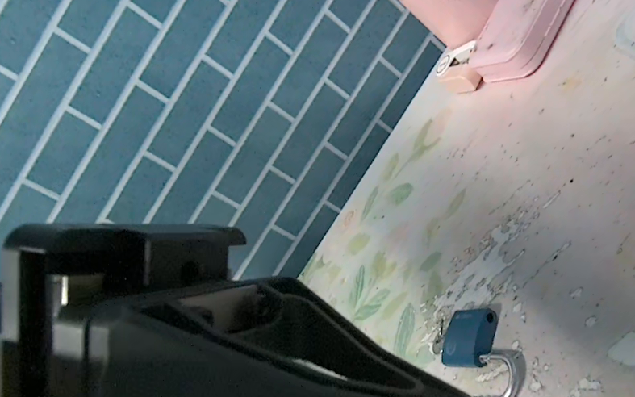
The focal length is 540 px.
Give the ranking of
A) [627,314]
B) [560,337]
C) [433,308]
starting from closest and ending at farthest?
[627,314] → [560,337] → [433,308]

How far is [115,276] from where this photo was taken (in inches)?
6.02

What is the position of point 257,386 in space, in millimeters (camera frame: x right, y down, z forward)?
(-12, 39, 123)

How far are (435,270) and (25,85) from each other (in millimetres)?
489

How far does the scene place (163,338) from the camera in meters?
0.126

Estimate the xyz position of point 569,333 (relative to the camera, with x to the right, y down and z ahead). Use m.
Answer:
(0.142, 0.072, 0.281)

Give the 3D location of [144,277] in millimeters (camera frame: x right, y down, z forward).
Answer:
(-40, 20, 153)

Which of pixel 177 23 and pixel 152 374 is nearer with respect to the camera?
pixel 152 374

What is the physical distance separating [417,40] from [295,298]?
2.066 ft

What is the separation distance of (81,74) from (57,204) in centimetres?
14.2

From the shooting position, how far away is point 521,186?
1.291ft

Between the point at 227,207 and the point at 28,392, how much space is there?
2.047 ft

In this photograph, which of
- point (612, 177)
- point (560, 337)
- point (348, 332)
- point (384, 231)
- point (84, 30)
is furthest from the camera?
point (84, 30)

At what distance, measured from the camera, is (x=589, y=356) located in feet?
0.853

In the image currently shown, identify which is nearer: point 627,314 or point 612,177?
point 627,314

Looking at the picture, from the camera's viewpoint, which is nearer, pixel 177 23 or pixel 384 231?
pixel 384 231

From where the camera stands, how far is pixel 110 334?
128 mm

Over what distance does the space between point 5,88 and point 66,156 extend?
7.9 cm

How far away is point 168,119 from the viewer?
0.726 metres

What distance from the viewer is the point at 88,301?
146 mm

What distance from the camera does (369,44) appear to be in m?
0.731

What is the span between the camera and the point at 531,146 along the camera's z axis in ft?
1.340

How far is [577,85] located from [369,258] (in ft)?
0.879
